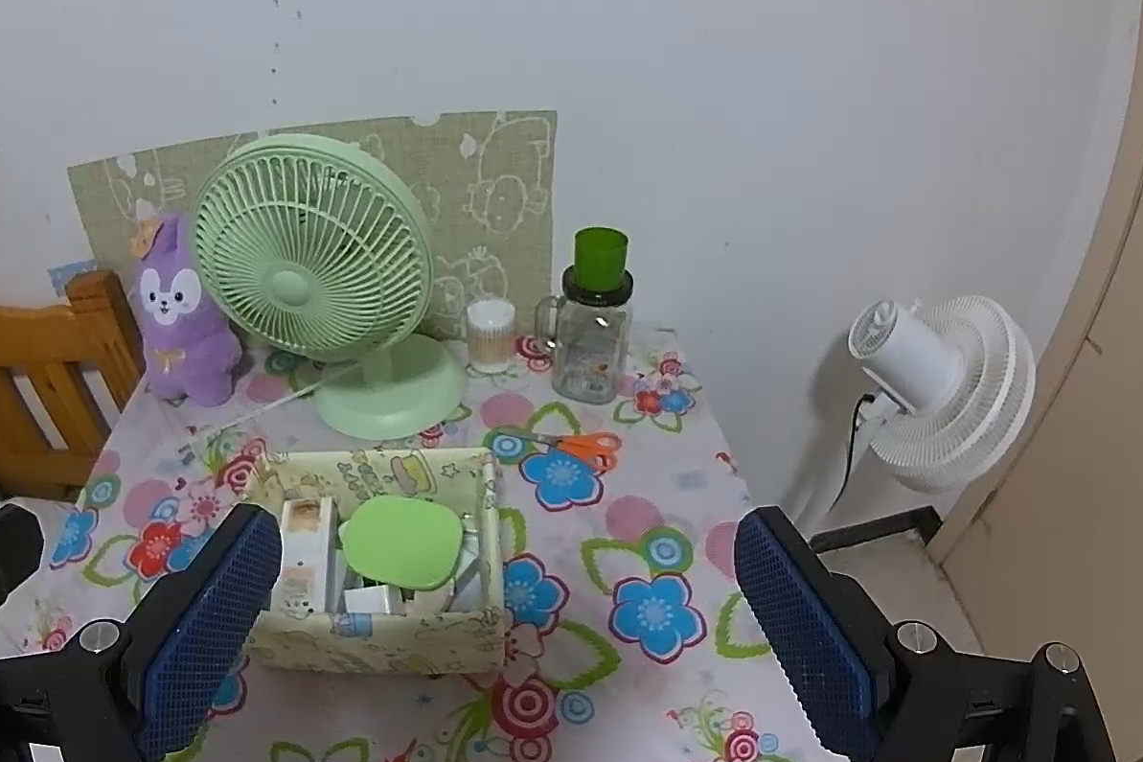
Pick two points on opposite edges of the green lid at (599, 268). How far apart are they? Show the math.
Real size ~ 6.4 cm
Edge pixels: (598, 292), (602, 227)
Size in pixels = sqrt((602 - 598)**2 + (292 - 227)**2) = 65 px
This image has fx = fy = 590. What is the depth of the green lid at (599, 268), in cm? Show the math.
Depth = focal length * real size / size in pixels = 590 * 6.4 / 65 = 58.1 cm
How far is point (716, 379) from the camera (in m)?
0.845
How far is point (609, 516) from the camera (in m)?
0.521
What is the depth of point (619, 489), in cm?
54.6
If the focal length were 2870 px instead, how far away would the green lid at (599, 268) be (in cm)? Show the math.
Depth = focal length * real size / size in pixels = 2870 * 6.4 / 65 = 282.6 cm
